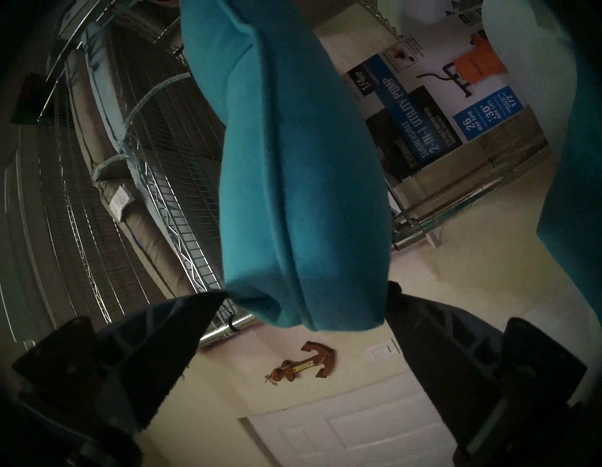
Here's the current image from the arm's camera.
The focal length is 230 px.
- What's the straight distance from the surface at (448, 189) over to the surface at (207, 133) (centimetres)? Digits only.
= 84.5
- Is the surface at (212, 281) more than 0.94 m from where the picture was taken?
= no
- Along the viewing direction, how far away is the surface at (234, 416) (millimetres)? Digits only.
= 1073
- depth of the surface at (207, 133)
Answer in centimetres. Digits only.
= 81.3
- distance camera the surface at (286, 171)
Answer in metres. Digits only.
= 0.087
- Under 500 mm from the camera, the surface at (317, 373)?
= no
